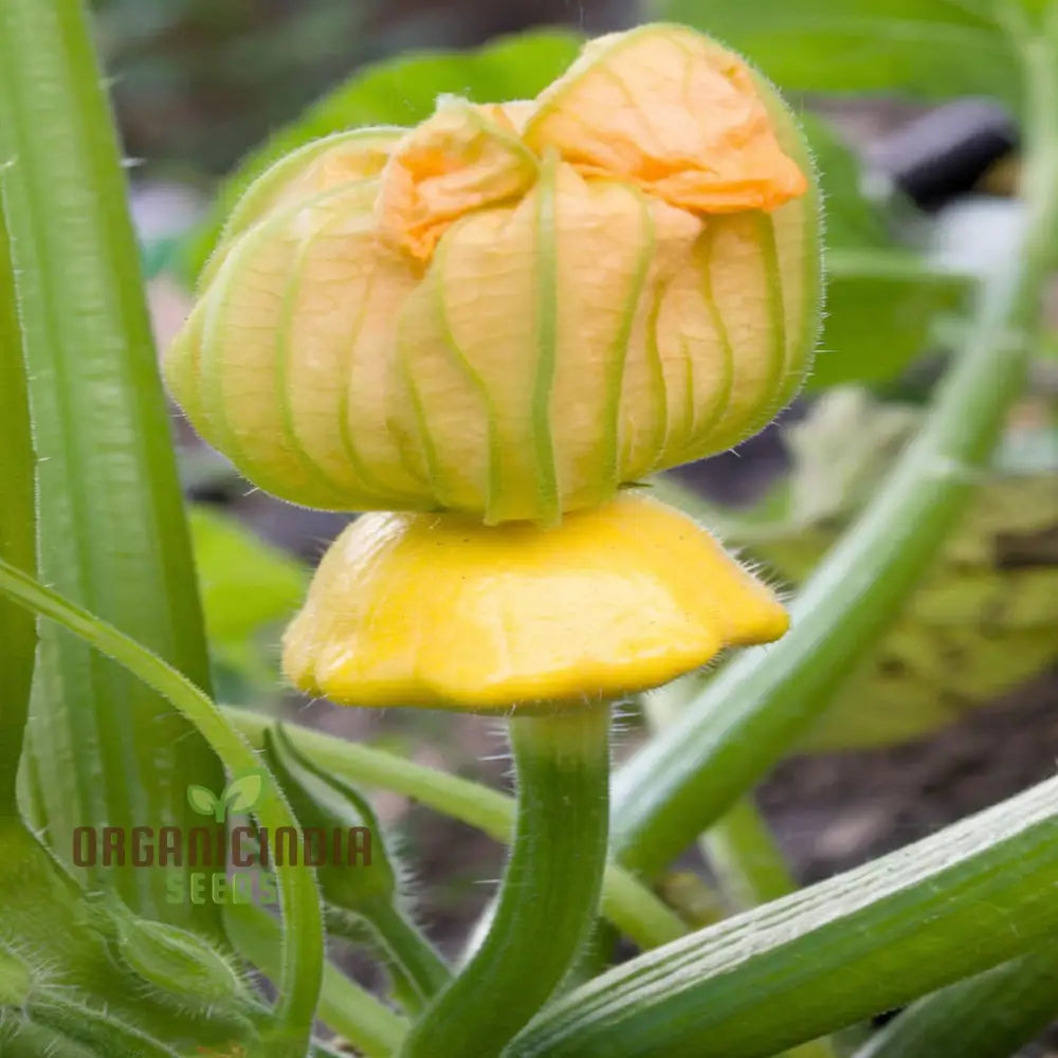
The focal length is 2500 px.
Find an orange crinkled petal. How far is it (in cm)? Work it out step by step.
Pixel: (669, 123)
Edges: (554, 83), (806, 180)
Apparent size = √((806 − 554)² + (180 − 83)²) = 270 px
True size ≈ 2.5 cm
Depth = focal length × true size / apparent size = 2500 × 2.5 / 270 = 23.1 cm
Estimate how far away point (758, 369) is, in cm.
24.2
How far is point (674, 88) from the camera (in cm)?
23.1
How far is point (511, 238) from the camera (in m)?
0.229
